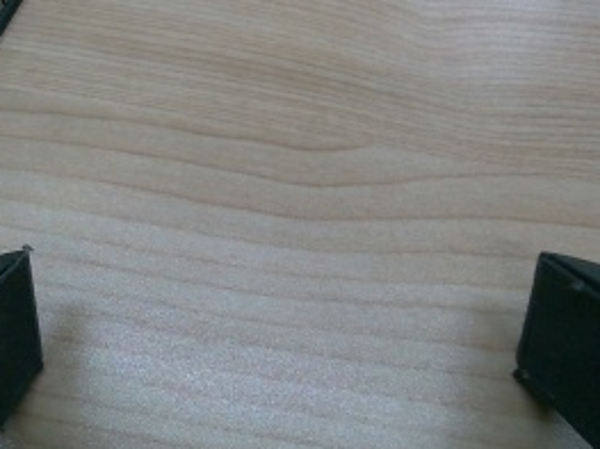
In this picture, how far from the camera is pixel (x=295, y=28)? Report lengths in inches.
Along the camera's viewing axis, pixel (x=295, y=28) is 5.4 inches out.

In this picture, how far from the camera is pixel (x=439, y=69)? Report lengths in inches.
Along the camera's viewing axis, pixel (x=439, y=69) is 5.3 inches out.

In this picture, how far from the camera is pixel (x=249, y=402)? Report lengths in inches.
Along the camera's viewing axis, pixel (x=249, y=402) is 3.6 inches out.

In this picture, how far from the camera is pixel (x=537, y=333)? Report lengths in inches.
Along the camera's viewing axis, pixel (x=537, y=333) is 3.3 inches out.

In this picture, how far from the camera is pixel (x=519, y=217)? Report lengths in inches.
Along the camera's viewing axis, pixel (x=519, y=217) is 4.6 inches out.

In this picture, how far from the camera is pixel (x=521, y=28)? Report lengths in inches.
Along the camera's viewing axis, pixel (x=521, y=28) is 5.7 inches out.

